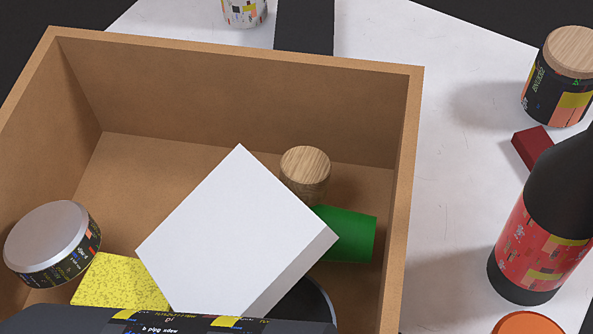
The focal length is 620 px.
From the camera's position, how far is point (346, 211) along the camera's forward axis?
0.647 m

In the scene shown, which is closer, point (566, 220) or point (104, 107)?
point (566, 220)

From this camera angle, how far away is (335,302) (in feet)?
2.135

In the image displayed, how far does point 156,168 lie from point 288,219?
0.298 meters

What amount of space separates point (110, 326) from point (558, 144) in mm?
375

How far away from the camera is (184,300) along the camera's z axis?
520mm

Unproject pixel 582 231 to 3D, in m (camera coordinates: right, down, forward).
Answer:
(0.235, 0.053, 0.506)

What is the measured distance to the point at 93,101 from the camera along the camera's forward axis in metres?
0.742

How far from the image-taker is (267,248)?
0.506 meters

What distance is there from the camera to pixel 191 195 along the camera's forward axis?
0.580 meters

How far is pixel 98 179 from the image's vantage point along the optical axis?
29.54 inches

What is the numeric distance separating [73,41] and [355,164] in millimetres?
347

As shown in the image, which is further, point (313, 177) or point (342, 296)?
point (342, 296)

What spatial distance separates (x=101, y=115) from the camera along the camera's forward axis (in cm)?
76.3

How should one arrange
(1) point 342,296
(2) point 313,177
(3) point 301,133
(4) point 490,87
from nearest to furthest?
(2) point 313,177, (1) point 342,296, (3) point 301,133, (4) point 490,87

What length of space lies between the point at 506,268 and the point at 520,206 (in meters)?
0.089

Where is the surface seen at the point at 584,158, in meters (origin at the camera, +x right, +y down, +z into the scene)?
(0.218, -0.007, 0.467)

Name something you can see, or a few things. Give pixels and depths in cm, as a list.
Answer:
- cylinder (306, 173): 61.8 cm
- can (52, 244): 56.2 cm
- box (235, 242): 52.6 cm
- jar (561, 78): 70.2 cm
